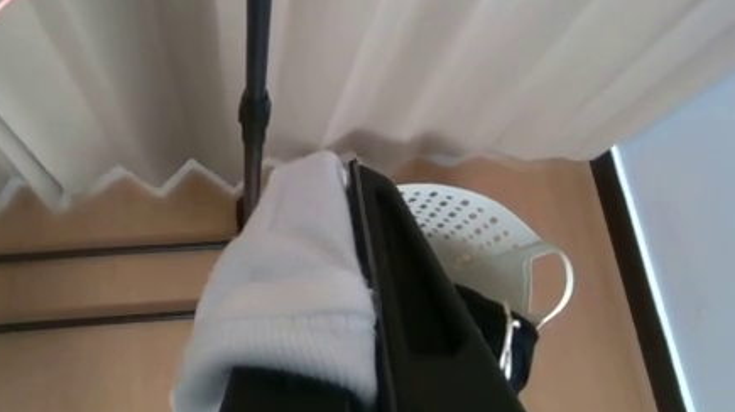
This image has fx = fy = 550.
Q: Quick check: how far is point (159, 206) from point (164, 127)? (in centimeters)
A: About 29.9 cm
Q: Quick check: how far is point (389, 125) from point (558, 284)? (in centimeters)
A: About 49.2 cm
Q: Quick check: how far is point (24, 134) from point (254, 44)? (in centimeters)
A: About 72.8 cm
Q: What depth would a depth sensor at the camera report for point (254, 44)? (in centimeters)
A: About 45.8 cm
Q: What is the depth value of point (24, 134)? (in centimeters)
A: About 94.7 cm
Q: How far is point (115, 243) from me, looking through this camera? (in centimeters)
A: About 127.8 cm
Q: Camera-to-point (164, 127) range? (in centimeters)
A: About 111.6 cm
